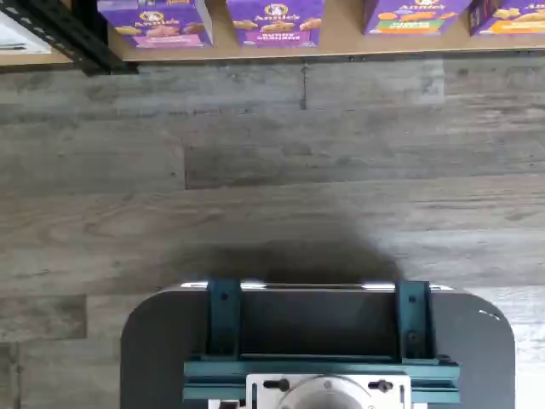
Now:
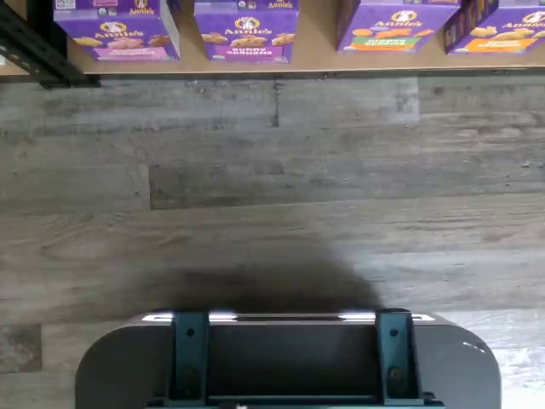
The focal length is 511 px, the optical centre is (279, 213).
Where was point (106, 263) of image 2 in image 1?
[144, 239]
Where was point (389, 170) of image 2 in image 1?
[414, 151]
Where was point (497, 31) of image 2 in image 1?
[520, 13]
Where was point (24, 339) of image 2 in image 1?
[70, 309]
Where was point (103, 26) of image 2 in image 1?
[142, 15]
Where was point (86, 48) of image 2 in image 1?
[126, 36]
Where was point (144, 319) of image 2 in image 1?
[182, 285]
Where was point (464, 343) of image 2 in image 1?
[480, 311]
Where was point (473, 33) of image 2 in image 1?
[496, 15]
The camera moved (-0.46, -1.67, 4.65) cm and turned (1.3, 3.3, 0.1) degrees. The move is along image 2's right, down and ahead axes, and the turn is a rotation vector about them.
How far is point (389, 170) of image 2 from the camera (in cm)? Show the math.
Same point in image 1: (414, 151)
Lens distortion: small
Corrected for the turn = (414, 151) rotated by (-1.3, -3.3, -0.1) degrees = (383, 163)
Disparity in y = 163 - 170 = -7 px, too small to triangulate
Depth by eye ~ 95.4 cm
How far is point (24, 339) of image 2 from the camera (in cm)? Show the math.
Same point in image 1: (70, 309)
Lens distortion: small
Corrected for the turn = (70, 309) rotated by (-1.3, -3.3, -0.1) degrees = (34, 324)
Disparity in y = 324 - 339 = -15 px
Pixels from centre = 324 - 213 = 111 px
Depth = (focal length * move down - pixels from centre * move ahead) / disparity = (511 * (-1.67) - 111 * 4.65) / (-15) = (-853.37 - 516.15) / (-15) = -1369.52 / (-15) = 91.3 cm
